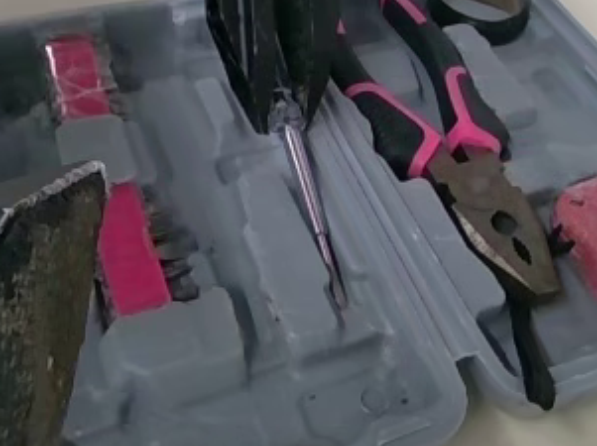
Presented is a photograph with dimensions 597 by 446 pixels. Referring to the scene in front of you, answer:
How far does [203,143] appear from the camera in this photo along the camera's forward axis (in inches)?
10.48

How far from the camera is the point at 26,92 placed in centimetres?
27.3

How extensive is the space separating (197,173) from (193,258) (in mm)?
34

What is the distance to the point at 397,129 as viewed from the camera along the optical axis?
0.271m

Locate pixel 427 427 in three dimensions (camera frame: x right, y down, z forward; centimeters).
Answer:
(3.3, 5.2, 20.6)

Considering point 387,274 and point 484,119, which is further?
point 484,119

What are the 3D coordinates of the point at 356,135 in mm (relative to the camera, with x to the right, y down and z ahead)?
(20, -31, 268)

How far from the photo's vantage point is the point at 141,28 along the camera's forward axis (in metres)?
0.294

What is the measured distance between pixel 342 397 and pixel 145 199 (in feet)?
0.284

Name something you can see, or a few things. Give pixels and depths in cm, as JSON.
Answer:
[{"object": "black tape roll", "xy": [471, 6], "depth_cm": 32.9}]

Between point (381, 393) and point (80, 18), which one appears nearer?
point (381, 393)

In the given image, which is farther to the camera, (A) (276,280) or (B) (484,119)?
(B) (484,119)

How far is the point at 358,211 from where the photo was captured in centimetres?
25.1

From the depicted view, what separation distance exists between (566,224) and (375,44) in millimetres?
109

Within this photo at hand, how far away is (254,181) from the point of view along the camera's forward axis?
25.6cm

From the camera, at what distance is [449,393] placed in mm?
212

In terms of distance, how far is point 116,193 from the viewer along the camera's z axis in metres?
0.241

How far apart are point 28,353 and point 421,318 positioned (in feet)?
0.544
